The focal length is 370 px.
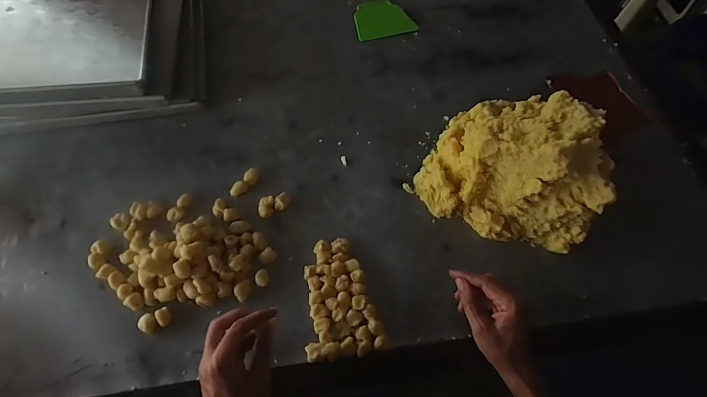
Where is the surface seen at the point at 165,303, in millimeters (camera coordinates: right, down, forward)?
(-247, 139, 489)

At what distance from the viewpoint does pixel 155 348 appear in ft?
1.551

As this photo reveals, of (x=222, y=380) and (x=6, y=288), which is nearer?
(x=222, y=380)

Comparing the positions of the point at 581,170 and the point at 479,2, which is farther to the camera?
the point at 479,2

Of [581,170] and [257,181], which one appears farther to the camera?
[257,181]

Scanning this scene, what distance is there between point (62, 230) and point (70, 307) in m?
0.122

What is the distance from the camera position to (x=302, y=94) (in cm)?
67.4

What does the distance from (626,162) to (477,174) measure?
14.27 inches

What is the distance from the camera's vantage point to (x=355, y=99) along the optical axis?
67.7cm

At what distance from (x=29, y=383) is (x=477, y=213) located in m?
0.616

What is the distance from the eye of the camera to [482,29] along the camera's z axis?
2.639ft

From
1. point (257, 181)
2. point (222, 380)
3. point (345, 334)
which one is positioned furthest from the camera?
point (257, 181)

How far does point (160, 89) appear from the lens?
60.8 cm

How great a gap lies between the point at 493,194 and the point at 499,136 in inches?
3.68

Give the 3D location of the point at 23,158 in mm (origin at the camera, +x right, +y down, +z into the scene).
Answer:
(-527, -64, 595)

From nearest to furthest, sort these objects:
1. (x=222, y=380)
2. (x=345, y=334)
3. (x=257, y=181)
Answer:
(x=222, y=380) < (x=345, y=334) < (x=257, y=181)

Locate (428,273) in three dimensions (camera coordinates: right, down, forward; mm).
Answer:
(106, 106, 525)

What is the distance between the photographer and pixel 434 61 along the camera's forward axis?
0.713m

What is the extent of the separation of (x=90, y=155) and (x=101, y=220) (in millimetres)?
123

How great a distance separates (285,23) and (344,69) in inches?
6.53

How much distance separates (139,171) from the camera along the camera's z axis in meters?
0.593

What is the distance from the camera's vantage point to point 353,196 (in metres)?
0.578

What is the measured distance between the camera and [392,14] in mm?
772
